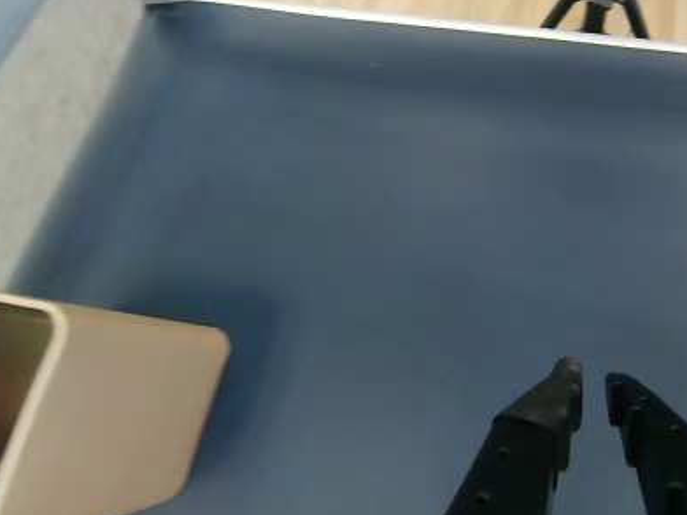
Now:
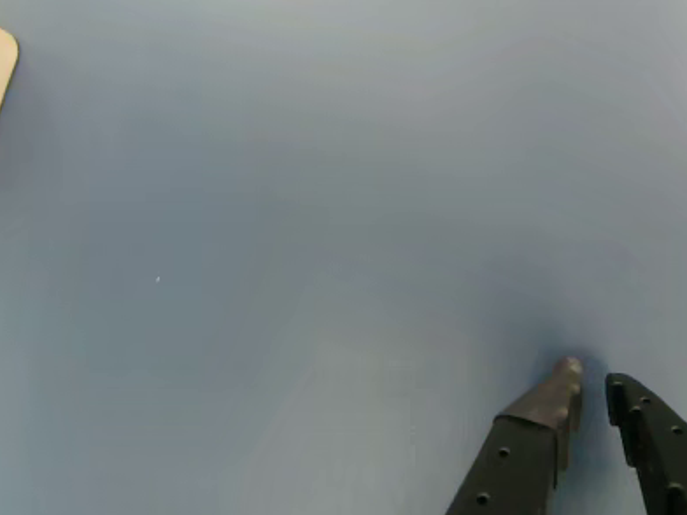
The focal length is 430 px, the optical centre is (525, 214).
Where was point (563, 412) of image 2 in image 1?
on the gripper
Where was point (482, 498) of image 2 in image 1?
on the gripper
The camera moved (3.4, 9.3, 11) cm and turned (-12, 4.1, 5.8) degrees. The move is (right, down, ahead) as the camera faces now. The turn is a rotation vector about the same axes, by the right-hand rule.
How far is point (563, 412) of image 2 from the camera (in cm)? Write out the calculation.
Same point in image 1: it moves with the camera, so can't triangulate
Depth ~ 9.8 cm
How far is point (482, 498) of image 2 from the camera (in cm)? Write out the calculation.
Same point in image 1: it moves with the camera, so can't triangulate
Depth ~ 7.6 cm
